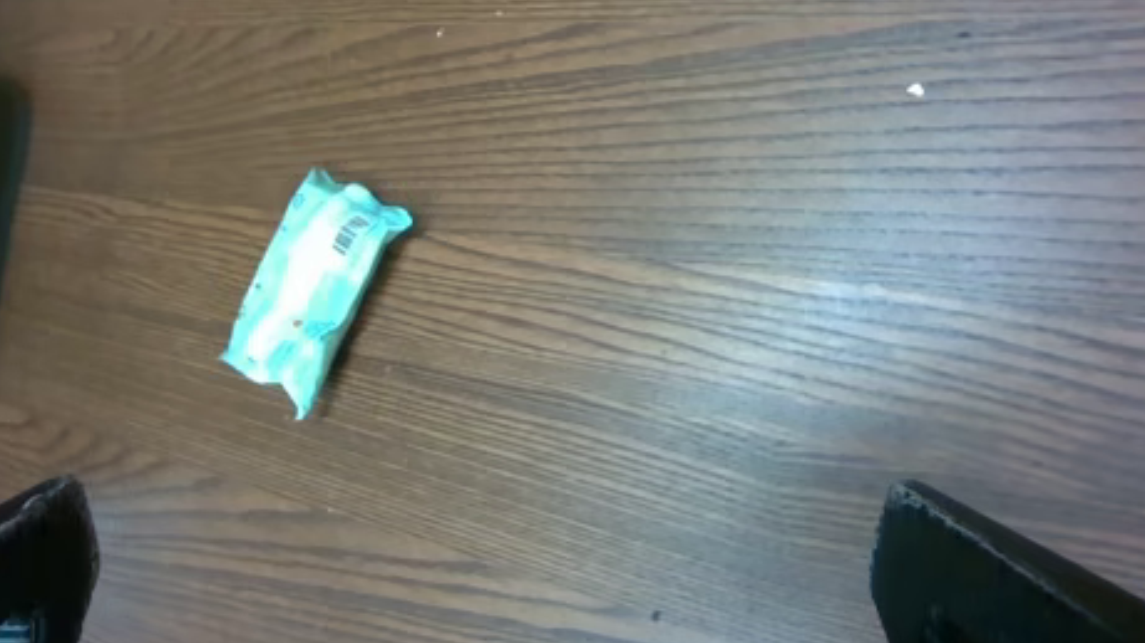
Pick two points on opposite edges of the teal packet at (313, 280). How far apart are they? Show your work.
Actual size ≈ 12.2 cm
Endpoints: (259, 381), (364, 189)
Size in the image = √((364 − 259)² + (381 − 189)²) = 219 px
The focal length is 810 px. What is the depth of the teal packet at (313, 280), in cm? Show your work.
Depth = focal length × actual size ÷ size in the image = 810 × 12.2 ÷ 219 = 45.1 cm
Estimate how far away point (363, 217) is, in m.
0.440
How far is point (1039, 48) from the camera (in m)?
0.334
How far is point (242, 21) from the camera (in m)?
0.538
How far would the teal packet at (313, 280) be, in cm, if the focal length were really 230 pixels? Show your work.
Depth = focal length × actual size ÷ size in the image = 230 × 12.2 ÷ 219 = 12.8 cm
